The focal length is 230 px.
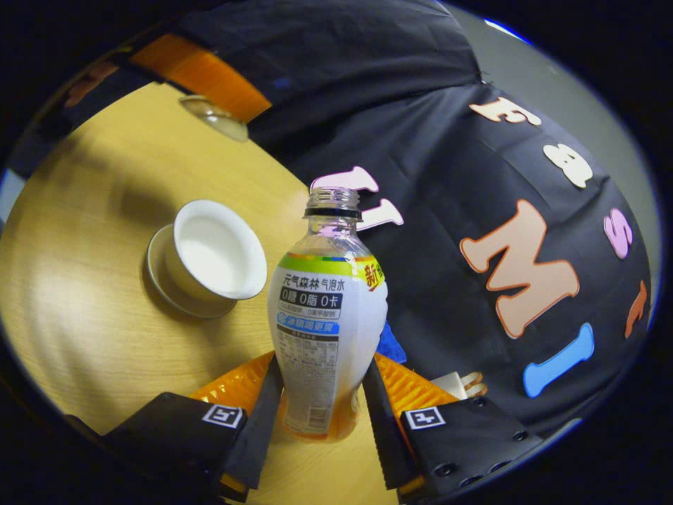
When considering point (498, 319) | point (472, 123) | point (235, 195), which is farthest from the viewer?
point (472, 123)

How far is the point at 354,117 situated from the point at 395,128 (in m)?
0.194

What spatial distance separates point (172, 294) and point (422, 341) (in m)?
0.666

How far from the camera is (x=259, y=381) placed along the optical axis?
0.306 ft

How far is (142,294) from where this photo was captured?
0.122 m

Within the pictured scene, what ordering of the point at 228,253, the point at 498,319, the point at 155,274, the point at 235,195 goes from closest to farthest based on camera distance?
the point at 155,274, the point at 228,253, the point at 235,195, the point at 498,319

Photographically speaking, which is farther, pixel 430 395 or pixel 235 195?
pixel 235 195

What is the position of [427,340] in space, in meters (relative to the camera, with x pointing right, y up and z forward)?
(0.281, -0.301, 0.593)

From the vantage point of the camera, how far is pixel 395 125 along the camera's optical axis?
81.5cm

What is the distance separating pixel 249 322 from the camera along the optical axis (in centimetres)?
20.7

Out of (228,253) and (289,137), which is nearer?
(228,253)

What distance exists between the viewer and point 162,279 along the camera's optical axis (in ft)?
0.428

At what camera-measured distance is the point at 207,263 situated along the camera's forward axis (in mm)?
166

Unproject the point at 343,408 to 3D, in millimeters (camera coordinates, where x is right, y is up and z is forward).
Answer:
(5, -104, 102)

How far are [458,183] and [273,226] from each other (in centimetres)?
65.9

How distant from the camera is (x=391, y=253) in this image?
2.421 feet

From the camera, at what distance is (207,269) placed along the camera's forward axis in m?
0.162

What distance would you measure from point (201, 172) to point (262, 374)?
14.76 inches

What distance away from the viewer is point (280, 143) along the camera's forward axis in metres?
0.870

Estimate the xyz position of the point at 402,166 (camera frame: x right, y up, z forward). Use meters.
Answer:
(0.257, 0.379, 0.788)

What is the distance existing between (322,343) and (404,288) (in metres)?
0.649

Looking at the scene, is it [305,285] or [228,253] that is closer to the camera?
[305,285]

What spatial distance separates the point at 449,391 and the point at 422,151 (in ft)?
2.923
